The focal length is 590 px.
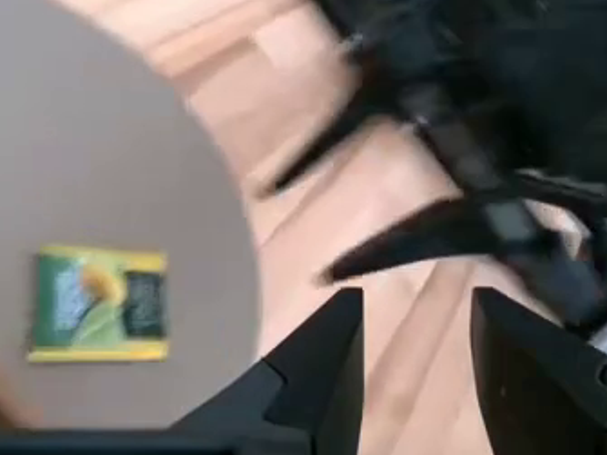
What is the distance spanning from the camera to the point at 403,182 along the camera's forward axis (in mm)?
592

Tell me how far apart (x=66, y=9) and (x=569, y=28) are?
34.8 cm

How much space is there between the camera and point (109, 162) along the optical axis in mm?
397

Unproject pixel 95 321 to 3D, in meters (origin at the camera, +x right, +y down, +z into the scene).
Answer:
(-0.118, 0.054, 0.350)

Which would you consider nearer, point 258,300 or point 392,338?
point 258,300

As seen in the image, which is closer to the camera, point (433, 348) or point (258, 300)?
point (258, 300)

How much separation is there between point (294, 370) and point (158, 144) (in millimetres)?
375

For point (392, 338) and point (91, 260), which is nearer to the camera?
point (91, 260)

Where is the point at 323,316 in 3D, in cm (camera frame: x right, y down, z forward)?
(0.3, 1.4, 9.2)

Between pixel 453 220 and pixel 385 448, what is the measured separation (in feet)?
0.892

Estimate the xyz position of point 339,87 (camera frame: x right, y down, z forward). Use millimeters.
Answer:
(38, -140, 585)

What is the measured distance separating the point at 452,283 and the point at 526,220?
341 mm

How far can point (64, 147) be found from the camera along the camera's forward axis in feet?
1.253

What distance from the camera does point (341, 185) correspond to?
531 mm

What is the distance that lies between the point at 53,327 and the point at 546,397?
1.023 ft

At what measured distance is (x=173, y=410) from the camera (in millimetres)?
359

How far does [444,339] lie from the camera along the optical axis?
1.761 ft

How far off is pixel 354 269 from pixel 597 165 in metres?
0.105

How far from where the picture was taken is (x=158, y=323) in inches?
14.67

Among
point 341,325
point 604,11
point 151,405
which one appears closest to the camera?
point 341,325

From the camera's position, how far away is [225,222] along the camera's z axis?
1.430ft

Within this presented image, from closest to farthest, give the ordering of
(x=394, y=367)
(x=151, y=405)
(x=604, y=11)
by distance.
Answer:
(x=604, y=11)
(x=151, y=405)
(x=394, y=367)

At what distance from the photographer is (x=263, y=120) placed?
19.73 inches
